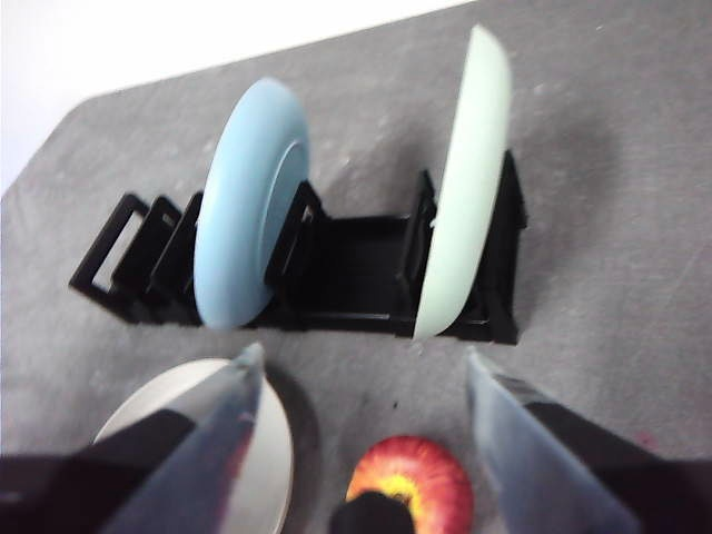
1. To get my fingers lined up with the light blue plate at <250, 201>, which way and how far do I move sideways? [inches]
Looks like 2.8 in to the left.
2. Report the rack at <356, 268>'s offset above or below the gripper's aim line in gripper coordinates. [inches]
The up/down offset of the rack at <356, 268> from the tool axis, in the gripper's frame, is 3.8 in down.
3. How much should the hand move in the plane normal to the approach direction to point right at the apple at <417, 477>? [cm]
The sideways and vertical offset from the gripper's axis to the apple at <417, 477> is 3.0 cm to the right and 13.7 cm down.
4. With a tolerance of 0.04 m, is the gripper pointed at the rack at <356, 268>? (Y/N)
N
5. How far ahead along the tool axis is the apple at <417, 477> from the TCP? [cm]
10.1 cm forward.
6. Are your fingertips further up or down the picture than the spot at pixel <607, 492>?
The fingertips are further up in the picture.
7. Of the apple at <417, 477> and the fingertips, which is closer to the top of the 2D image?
The fingertips are closer to the top edge than the apple at <417, 477>.
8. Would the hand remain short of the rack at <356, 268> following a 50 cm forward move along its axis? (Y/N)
N
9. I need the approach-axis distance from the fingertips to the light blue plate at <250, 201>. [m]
I'd say 0.198 m.
